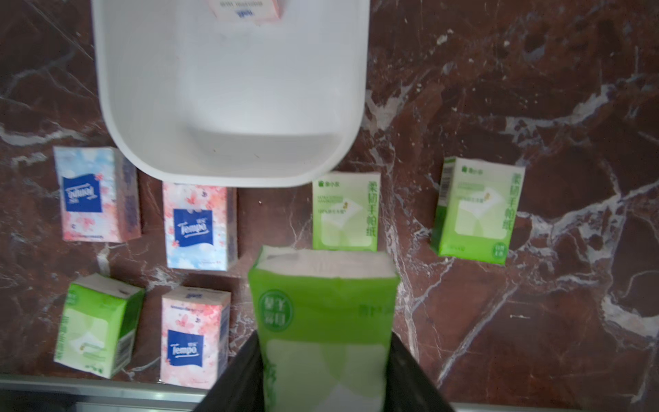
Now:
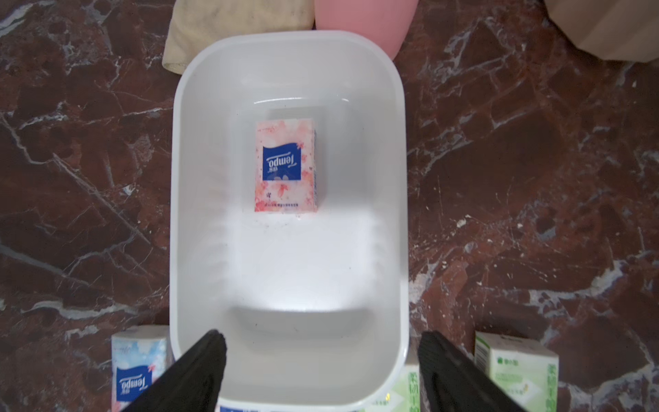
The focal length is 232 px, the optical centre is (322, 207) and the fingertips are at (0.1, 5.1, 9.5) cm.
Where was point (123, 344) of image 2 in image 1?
[66, 153]
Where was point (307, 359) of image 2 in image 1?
[262, 170]
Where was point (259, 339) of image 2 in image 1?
[214, 160]
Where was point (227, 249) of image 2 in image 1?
[177, 61]
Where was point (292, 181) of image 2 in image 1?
out of view
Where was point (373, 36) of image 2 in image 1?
out of view
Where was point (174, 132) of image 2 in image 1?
out of view
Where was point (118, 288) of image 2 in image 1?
[62, 112]
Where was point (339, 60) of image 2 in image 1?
out of view
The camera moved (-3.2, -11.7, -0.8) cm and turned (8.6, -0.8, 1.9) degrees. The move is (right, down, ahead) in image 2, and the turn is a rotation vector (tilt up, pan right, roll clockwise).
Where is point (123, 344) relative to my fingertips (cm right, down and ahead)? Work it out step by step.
Match in image 1: (66, 153)
Lens distortion: small, but non-square pixels can throw off triangulation
Depth: about 20.2 cm
Right of the camera: about -17.4 cm
Down from the camera: about 11.2 cm
Offset = (right, down, depth) - fingertips = (-17.4, 11.2, 20.2) - (0.1, 5.1, 9.5) = (-17.5, 6.1, 10.7) cm
If I closed now, would that point be between the fingertips? no
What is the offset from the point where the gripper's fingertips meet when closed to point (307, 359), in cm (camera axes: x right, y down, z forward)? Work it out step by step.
Match in image 1: (262, 170)
Lens distortion: small, but non-square pixels can throw off triangulation
Depth: about 19.7 cm
Right of the camera: about -1.2 cm
Down from the camera: about 12.1 cm
Offset = (right, down, depth) - fingertips = (-1.2, 12.1, 19.7) - (0.1, 5.1, 9.5) = (-1.3, 7.0, 10.2) cm
If I closed now, would that point be between the fingertips? no
